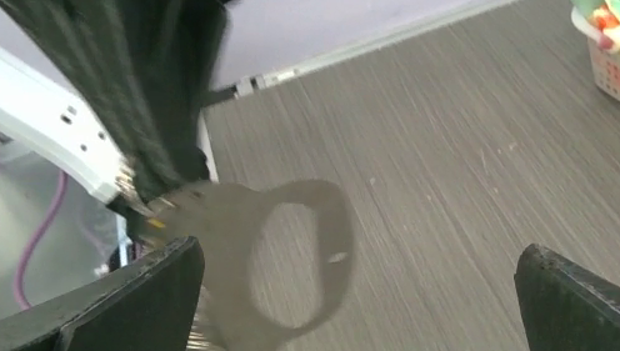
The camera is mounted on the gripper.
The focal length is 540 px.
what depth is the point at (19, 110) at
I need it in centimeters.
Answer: 45.7 cm
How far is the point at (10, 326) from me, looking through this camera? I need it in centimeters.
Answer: 9.4 cm
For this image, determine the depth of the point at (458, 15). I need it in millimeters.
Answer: 768 mm
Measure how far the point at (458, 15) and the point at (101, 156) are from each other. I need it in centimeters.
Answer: 53.0 cm
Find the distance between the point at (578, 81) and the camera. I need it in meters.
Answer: 0.639 m
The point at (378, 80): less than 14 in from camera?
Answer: Nope
